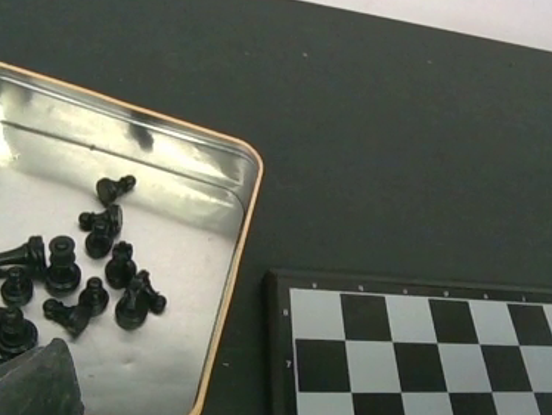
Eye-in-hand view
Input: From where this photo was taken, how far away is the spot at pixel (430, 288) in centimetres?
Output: 38.7 cm.
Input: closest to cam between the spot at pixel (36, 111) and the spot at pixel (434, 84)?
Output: The spot at pixel (36, 111).
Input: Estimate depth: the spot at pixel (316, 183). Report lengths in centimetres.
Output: 44.0 cm.
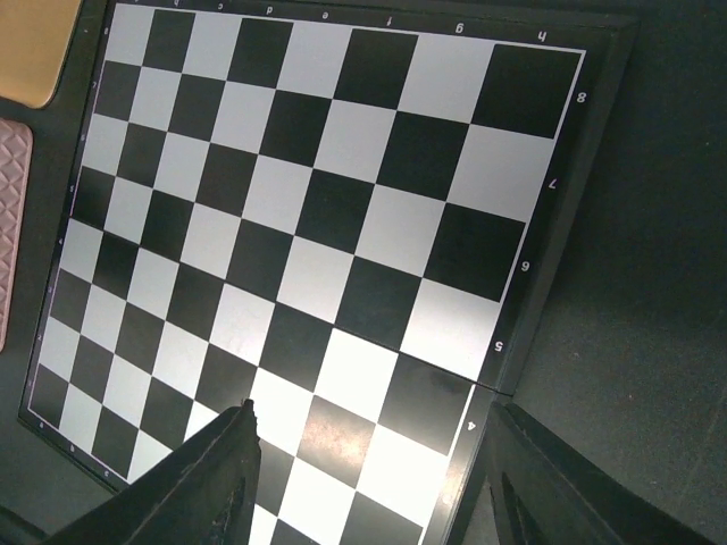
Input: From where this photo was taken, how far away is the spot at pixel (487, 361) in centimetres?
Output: 17.0 cm.
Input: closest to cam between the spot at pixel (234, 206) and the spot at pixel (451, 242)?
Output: The spot at pixel (451, 242).
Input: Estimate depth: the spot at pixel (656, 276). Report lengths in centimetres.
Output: 16.1 cm.
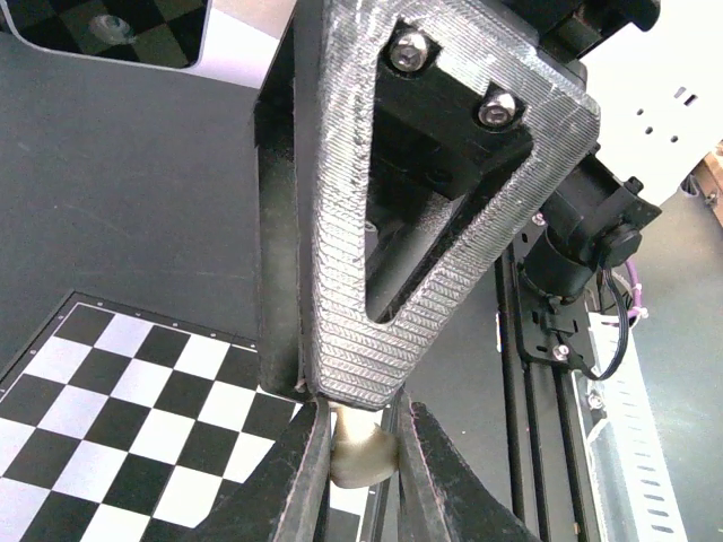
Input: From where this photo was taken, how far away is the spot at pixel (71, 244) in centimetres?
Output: 40.3 cm.
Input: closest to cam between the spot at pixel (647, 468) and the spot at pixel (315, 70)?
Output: The spot at pixel (315, 70).
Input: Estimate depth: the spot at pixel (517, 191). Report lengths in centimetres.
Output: 8.7 cm.
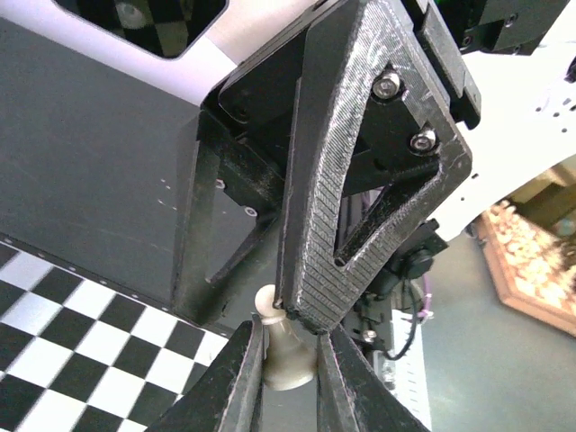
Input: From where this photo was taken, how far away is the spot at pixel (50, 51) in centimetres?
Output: 58.0 cm.
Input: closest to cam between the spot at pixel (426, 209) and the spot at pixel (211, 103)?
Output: The spot at pixel (426, 209).
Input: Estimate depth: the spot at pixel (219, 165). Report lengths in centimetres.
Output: 13.6 cm.
